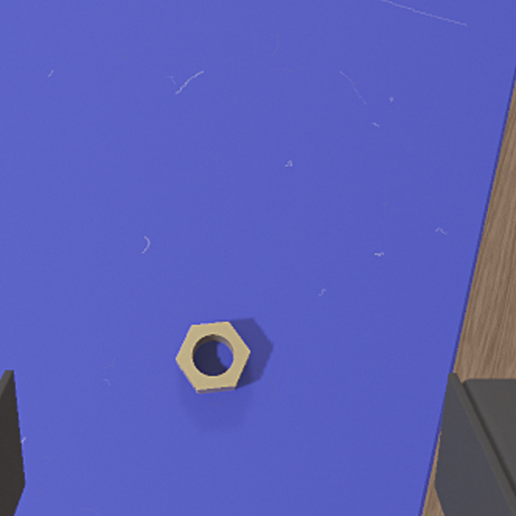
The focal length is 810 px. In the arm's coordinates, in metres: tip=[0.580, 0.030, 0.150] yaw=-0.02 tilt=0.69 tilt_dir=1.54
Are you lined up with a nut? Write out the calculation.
Nut: pixel (204, 336)
Spot straight below the gripper: (224, 471)
Error right in the picture ≈ -0.008 m
Error up in the picture ≈ 0.051 m
Picture right, in the arm's axes = (cos(yaw), sin(yaw)) = (cos(-0.02), sin(-0.02)) = (1.000, -0.020)
Picture up, in the arm's axes = (-sin(yaw), cos(yaw)) = (0.020, 1.000)
Move = error right × picture right + error up × picture up = -0.008 × (1.000, -0.020) + 0.051 × (0.020, 1.000) = (-0.007, 0.051) m
Goal = tip + move = (0.580, 0.030) + (-0.007, 0.051) = (0.573, 0.081) m
Distance to move = √((-0.007)² + 0.051²) = 0.051 m
Lined up (within 0.02 m)? 0.051 ≥ 0.02, so no
